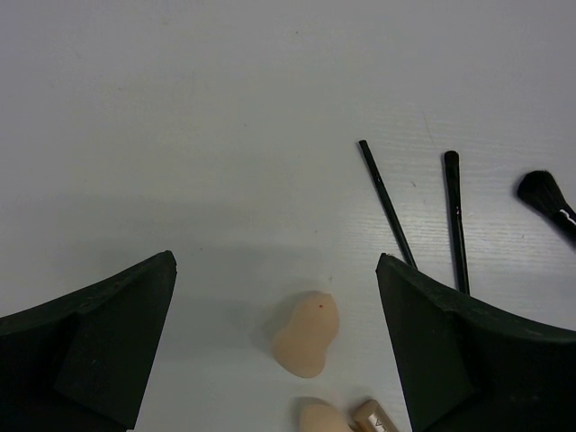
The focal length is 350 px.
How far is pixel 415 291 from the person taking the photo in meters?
0.10

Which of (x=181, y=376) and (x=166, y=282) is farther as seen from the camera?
(x=181, y=376)

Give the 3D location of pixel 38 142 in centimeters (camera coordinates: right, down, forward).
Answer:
(-20.2, -5.9, 27.9)

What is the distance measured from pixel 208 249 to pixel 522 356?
0.766ft

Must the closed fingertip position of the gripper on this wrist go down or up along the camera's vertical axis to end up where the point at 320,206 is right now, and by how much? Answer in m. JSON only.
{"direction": "up", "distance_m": 0.026}

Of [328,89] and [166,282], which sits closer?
[166,282]

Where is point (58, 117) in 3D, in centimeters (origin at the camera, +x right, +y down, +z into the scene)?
(-18.6, -7.9, 27.9)

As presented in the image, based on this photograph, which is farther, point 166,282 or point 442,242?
point 442,242

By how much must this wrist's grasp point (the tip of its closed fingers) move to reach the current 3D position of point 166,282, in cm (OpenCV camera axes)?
(-4.3, 0.8, -0.9)

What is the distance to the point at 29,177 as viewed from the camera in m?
0.28

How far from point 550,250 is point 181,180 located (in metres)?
0.28

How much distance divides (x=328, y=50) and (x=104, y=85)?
179 millimetres

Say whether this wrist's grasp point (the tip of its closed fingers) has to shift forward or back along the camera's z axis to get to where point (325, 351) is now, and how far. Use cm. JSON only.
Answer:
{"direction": "forward", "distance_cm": 9.0}

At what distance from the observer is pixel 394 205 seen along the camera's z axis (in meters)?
0.26

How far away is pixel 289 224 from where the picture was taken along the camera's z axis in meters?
0.27

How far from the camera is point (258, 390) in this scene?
0.26 m

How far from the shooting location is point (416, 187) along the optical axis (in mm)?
262

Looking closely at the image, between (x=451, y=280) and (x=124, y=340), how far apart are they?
0.742ft

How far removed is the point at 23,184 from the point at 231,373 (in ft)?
0.72

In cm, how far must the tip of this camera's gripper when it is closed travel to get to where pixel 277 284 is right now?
11.9

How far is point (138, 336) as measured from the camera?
0.12 metres

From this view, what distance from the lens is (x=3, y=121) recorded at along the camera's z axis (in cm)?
28.1

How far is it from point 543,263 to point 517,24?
18.0 cm

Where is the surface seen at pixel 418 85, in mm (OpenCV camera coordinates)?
(96, -100, 266)

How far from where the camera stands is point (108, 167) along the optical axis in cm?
27.5
